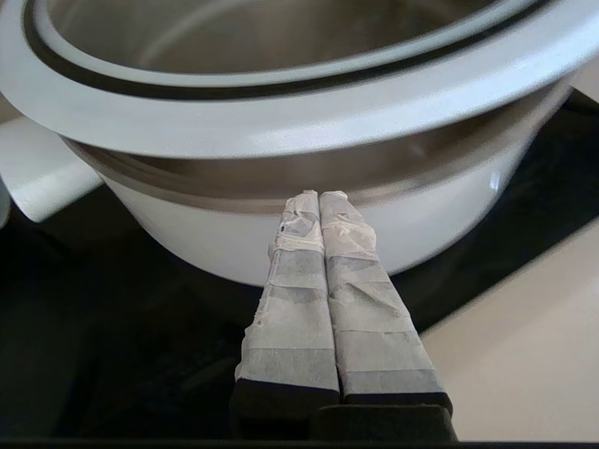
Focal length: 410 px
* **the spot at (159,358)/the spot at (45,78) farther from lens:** spot at (159,358)
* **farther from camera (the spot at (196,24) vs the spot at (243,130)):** spot at (196,24)
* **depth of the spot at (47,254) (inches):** 11.4
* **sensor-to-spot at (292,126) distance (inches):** 5.3
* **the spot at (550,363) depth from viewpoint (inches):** 9.3
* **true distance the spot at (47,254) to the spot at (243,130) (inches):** 9.1
